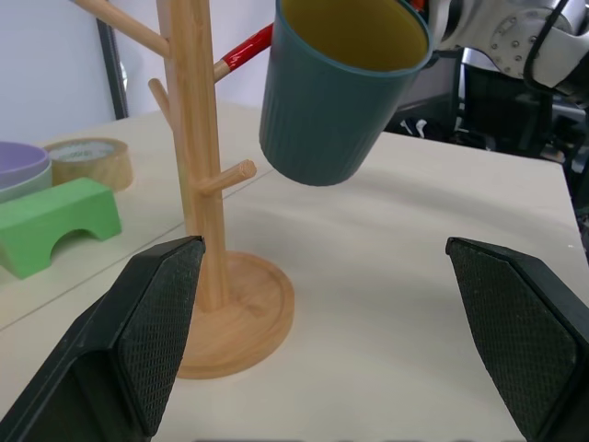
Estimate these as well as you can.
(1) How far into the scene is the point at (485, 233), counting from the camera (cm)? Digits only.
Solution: 40.1
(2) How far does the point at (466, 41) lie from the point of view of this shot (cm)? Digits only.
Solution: 29.5
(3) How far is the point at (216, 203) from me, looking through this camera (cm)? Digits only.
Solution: 22.8
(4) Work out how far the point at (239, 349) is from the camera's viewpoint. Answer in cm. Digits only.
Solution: 24.6
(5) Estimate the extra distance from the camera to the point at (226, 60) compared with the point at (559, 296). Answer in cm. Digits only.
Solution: 13.4
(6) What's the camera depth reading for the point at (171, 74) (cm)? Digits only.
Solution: 18.4
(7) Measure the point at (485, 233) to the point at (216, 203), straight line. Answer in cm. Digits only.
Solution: 31.4
